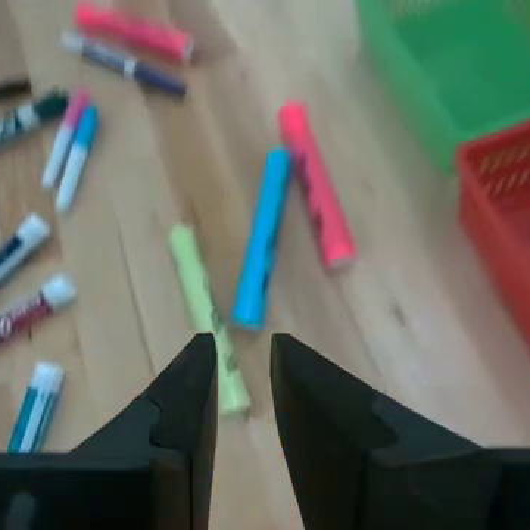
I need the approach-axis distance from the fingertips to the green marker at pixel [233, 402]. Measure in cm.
Approximately 12.0 cm
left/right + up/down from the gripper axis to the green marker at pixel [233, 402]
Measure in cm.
Right 0.9 cm / down 10.3 cm
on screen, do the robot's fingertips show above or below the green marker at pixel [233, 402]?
Above
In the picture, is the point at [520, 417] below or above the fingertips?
Below
